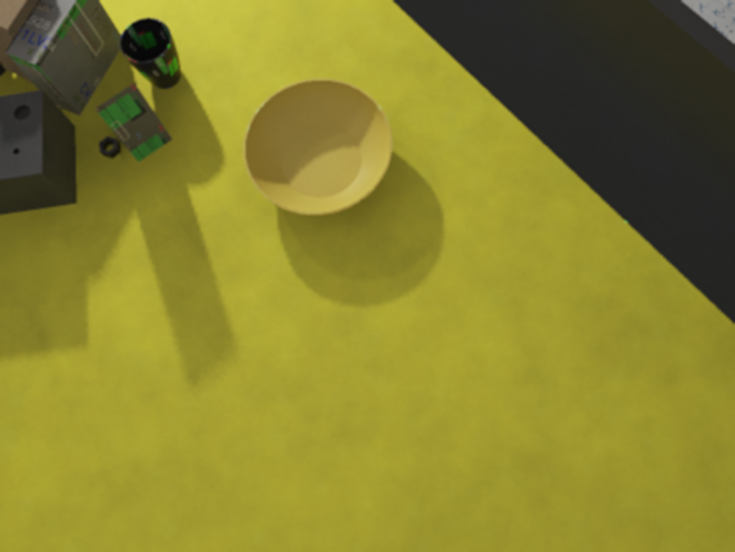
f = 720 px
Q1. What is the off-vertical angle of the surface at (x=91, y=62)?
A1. 0°

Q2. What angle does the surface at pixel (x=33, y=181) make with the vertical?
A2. 1°

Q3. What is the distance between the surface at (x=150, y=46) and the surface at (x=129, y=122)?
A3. 12.1 cm

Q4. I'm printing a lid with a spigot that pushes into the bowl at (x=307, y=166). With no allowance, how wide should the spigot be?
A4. 14.6 cm

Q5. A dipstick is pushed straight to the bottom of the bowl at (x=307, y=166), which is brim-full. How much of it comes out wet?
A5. 3.6 cm

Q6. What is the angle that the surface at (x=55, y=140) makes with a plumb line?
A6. 0°

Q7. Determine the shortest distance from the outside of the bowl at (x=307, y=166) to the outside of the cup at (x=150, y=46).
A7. 10.8 cm

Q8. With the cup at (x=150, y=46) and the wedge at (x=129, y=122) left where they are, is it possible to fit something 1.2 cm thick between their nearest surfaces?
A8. Yes

